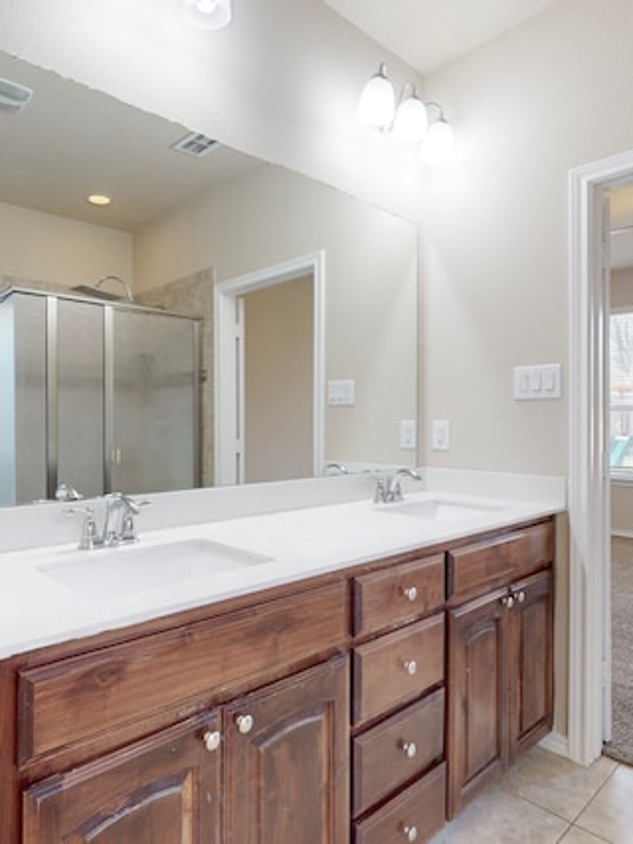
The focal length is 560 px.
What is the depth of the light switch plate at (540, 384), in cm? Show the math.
Endpoints: (512, 382), (561, 382)
Physical size ≈ 17.1 cm
Size in pixels = 561 - 512 = 49 px
Depth = focal length * physical size / size in pixels = 560 * 17.1 / 49 = 195.4 cm
